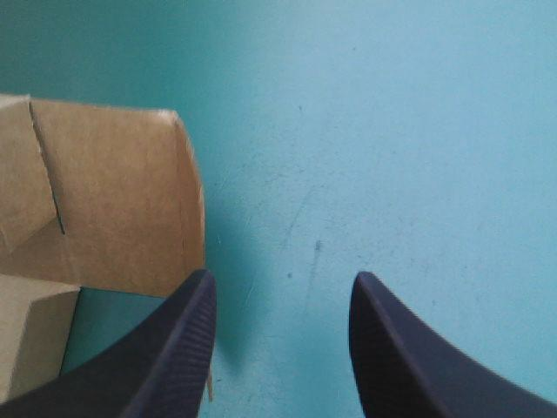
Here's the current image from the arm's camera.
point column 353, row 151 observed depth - 43 centimeters
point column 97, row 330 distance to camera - 39 centimeters
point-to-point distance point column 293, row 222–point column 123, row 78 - 24 centimeters
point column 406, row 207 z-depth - 41 centimeters
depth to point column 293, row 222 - 41 centimeters
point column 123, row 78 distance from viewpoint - 47 centimeters
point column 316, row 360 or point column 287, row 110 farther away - point column 287, row 110
